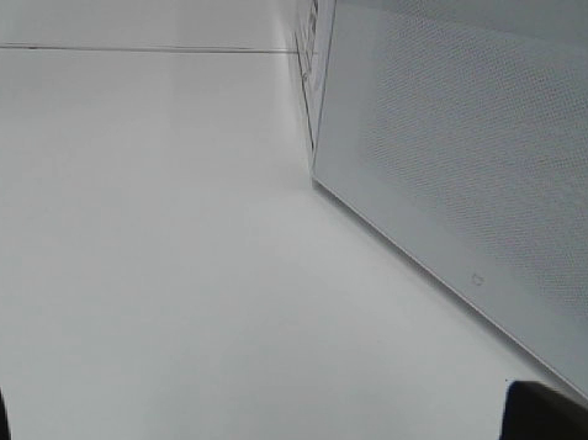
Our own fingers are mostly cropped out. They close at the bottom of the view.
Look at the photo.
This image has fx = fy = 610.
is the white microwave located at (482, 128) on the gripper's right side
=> yes
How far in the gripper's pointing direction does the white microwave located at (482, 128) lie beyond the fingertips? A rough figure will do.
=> 26 centimetres
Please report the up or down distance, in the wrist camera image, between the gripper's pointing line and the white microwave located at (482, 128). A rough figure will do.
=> 2 centimetres up
